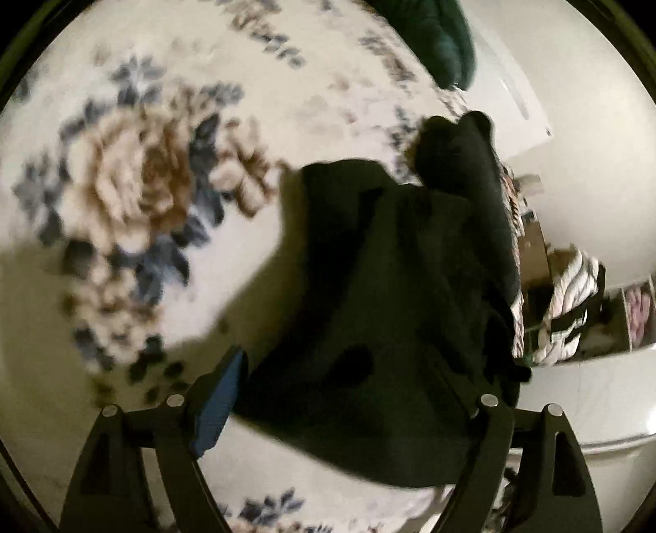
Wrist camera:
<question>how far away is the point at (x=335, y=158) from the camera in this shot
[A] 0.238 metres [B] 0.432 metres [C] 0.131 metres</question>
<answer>[A]</answer>
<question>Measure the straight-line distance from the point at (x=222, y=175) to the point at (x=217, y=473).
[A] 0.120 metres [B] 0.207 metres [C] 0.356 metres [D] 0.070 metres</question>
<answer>[B]</answer>
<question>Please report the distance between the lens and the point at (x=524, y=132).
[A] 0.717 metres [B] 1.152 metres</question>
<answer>[B]</answer>
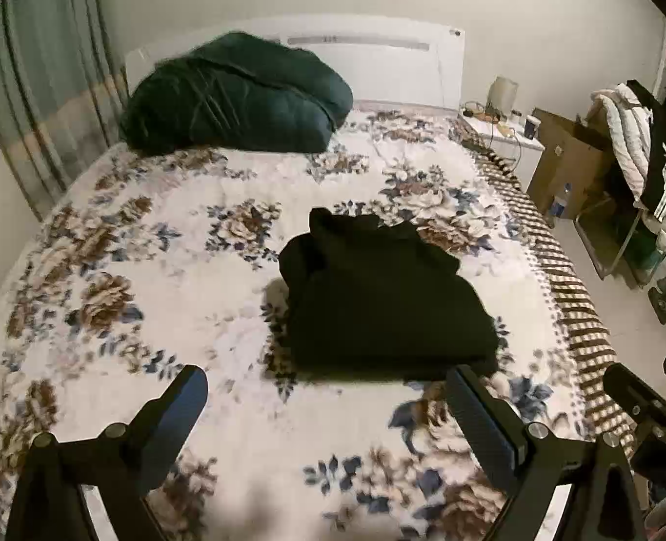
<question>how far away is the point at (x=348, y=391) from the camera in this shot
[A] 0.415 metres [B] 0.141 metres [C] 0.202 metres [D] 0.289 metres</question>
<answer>[A]</answer>
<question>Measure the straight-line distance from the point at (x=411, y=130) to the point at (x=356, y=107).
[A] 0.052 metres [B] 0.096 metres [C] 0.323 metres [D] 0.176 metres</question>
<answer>[C]</answer>
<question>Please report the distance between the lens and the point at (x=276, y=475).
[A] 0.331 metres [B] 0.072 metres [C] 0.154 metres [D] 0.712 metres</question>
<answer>[A]</answer>
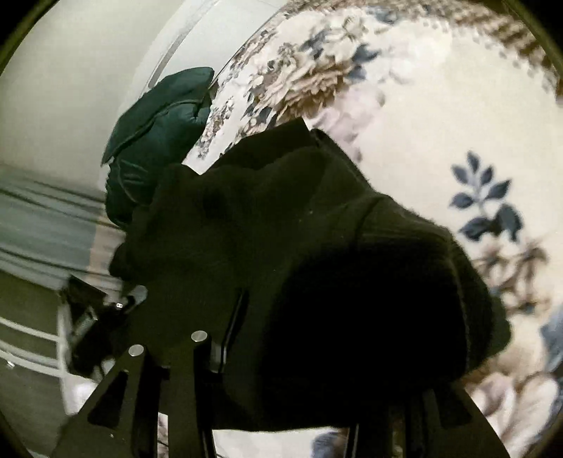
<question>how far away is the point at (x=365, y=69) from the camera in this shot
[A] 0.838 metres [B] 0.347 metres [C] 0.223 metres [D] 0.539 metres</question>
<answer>[C]</answer>
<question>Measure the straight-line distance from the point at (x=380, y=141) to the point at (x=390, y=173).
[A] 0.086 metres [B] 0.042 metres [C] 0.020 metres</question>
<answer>[B]</answer>
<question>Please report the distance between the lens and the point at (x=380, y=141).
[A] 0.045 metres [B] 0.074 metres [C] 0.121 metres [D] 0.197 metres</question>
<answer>[D]</answer>
